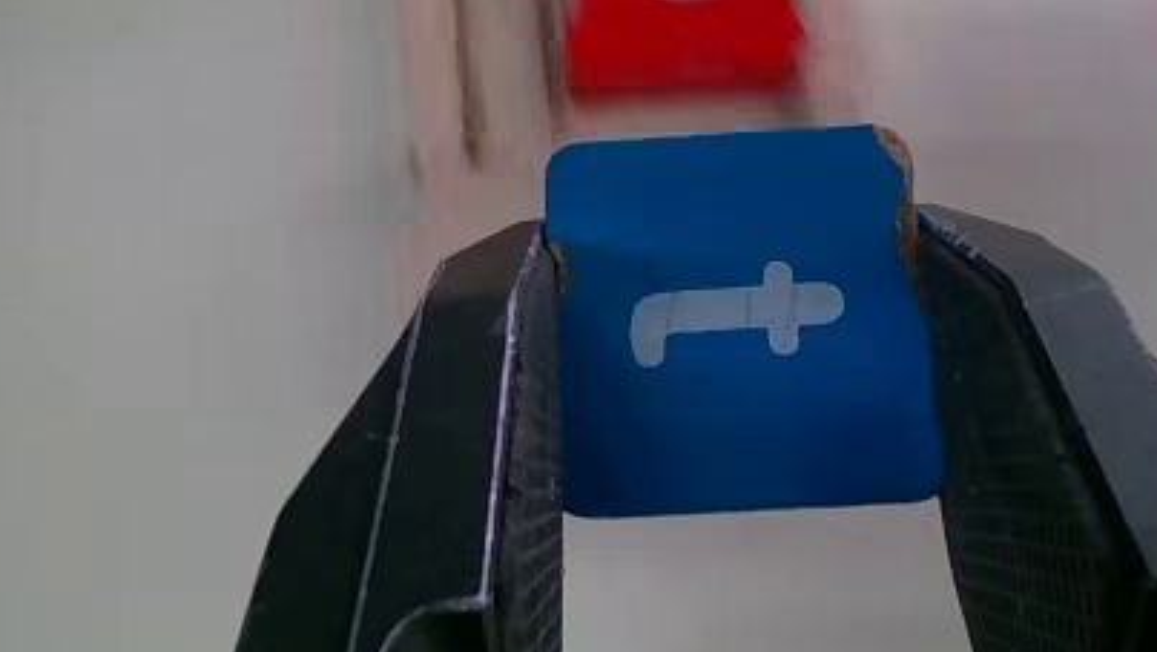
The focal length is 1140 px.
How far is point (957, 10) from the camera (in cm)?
15.5
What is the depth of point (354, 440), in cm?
6.7
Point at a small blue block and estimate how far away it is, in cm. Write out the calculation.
Location: (742, 323)
Endpoints: (732, 137), (755, 507)
Apparent span = sqrt((755 - 732)**2 + (507 - 137)**2) = 371 px
True span ~ 3.2 cm
Depth = focal length * true span / apparent span = 1140 * 3.2 / 371 = 9.8 cm
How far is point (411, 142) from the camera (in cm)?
14.2
